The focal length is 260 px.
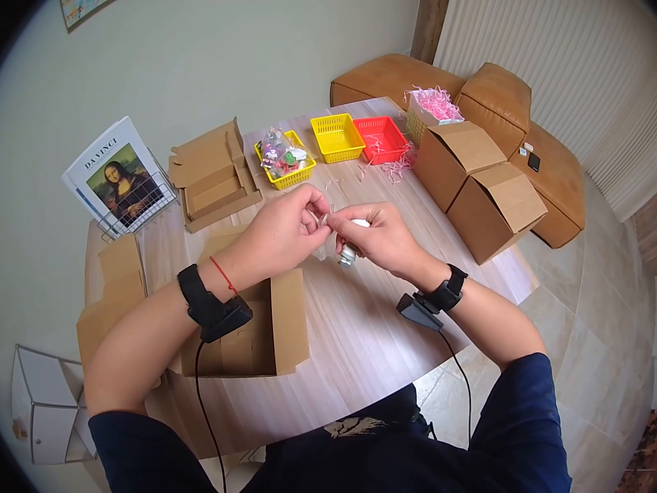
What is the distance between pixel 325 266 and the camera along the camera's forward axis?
52.2cm

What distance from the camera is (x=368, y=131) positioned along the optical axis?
694 millimetres

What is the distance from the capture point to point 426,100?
56.0 cm

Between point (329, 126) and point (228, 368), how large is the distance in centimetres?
66.8

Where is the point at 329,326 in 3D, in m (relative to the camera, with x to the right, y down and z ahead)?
(0.001, 0.153, 0.471)

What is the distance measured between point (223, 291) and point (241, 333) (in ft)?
0.862

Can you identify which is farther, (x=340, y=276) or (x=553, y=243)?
(x=553, y=243)

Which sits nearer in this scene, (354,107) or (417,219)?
(417,219)

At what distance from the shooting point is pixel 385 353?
443mm

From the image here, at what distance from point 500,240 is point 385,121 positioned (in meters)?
0.461

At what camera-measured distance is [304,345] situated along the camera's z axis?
0.307 metres

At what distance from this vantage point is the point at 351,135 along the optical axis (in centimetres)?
65.4

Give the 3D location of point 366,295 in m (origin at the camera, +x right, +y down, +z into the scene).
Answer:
(0.074, 0.098, 0.493)

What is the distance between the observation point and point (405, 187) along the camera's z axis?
0.608 meters

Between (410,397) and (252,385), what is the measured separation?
1.241 ft

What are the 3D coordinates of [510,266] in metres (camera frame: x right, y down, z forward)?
(0.444, 0.047, 0.506)

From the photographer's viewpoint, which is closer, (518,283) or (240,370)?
(240,370)

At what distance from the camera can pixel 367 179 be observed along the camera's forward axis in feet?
2.023

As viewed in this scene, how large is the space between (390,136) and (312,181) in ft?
0.925

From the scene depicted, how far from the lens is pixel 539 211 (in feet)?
1.283

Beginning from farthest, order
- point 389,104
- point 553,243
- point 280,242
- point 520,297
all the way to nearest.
point 553,243 > point 389,104 > point 520,297 > point 280,242

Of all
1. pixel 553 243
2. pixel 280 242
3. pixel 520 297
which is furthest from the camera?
pixel 553 243

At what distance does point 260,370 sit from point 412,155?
2.092 ft
